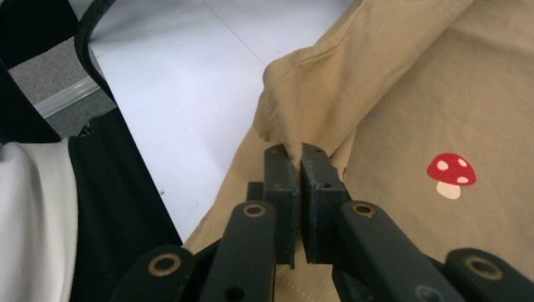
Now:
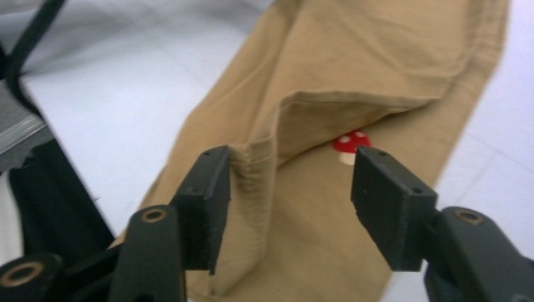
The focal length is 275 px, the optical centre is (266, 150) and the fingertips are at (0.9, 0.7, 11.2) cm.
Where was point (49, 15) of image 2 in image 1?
out of view
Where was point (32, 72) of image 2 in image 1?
[97, 39]
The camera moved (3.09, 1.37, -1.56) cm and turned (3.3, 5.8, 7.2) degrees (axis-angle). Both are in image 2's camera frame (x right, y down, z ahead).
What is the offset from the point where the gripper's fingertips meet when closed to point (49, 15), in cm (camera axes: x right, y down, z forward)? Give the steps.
Same point in image 1: out of view, so can't triangulate
Depth ~ 23.5 cm
Right of the camera ~ -18.7 cm
Down from the camera ~ -11.7 cm
Offset = (right, down, depth) - fingertips = (-18.7, -11.7, 23.5) - (0.9, 0.7, 11.2) = (-19.6, -12.4, 12.3) cm
If I closed now, would that point be between the fingertips? no
